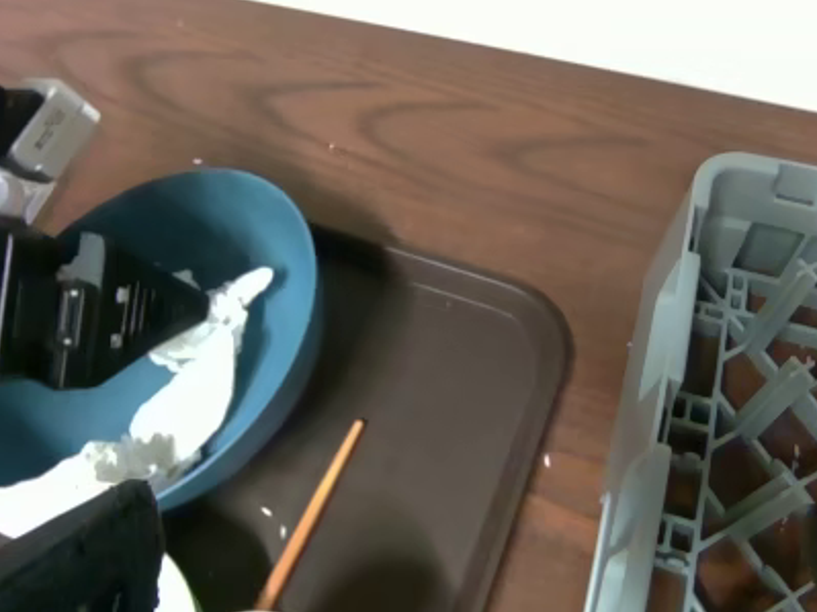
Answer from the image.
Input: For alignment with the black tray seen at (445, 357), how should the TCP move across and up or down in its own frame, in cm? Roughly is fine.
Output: The in-plane displacement from the gripper axis to the black tray seen at (445, 357) amounts to 2cm left and 12cm down.
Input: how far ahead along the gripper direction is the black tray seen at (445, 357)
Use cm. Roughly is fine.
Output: Around 27cm to go.
